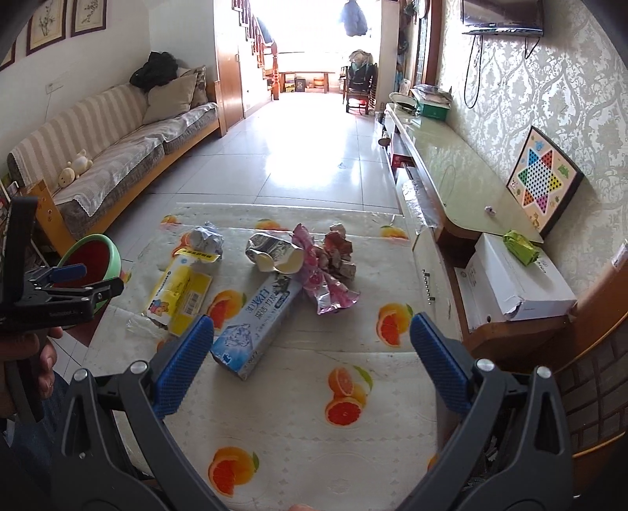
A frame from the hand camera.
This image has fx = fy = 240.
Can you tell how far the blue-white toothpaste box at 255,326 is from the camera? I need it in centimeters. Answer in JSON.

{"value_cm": 26.9}

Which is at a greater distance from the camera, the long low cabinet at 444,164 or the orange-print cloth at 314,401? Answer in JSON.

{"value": "long low cabinet"}

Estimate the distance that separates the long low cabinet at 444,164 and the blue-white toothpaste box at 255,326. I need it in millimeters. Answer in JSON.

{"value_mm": 873}

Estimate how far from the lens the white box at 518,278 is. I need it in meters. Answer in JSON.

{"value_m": 0.389}

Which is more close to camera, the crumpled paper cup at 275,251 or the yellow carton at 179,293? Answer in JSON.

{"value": "yellow carton"}

